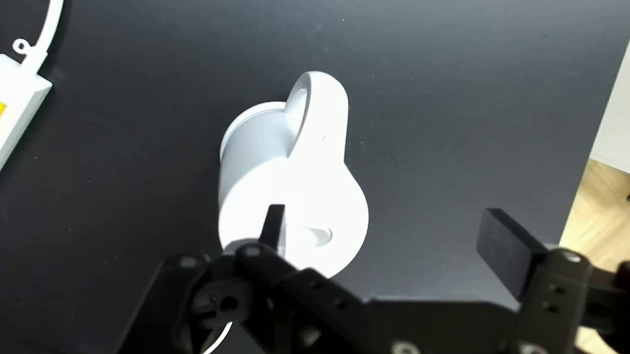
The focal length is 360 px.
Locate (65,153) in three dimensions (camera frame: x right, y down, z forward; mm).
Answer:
(-279, -29, 402)

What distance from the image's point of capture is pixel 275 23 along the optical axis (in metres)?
0.390

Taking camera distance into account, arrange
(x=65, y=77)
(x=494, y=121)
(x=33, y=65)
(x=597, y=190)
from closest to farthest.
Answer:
(x=33, y=65) → (x=65, y=77) → (x=494, y=121) → (x=597, y=190)

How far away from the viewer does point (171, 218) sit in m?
0.456

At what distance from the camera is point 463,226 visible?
55.9cm

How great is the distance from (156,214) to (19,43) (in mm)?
219

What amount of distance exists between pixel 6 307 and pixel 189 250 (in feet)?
0.779

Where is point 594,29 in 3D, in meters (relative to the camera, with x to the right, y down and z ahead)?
(0.358, -0.194, 0.466)

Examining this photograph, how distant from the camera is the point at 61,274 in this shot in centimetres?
45.8

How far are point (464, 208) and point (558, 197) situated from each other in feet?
0.532

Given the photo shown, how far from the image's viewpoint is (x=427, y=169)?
503 millimetres

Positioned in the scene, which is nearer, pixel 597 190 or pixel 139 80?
pixel 139 80

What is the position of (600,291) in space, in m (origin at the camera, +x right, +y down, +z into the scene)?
(0.087, 0.035, 0.111)

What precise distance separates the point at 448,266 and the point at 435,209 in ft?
0.386

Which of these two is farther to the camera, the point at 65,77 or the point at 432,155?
the point at 432,155

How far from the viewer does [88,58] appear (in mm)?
369

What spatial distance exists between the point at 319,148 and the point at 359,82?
0.192 metres

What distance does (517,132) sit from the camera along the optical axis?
1.661ft

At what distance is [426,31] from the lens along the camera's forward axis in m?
0.425

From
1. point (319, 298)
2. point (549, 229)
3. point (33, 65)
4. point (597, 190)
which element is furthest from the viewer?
point (597, 190)

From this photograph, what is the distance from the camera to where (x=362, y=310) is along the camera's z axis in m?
0.083

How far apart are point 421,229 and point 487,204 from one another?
11.0cm

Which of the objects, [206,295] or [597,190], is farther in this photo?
[597,190]
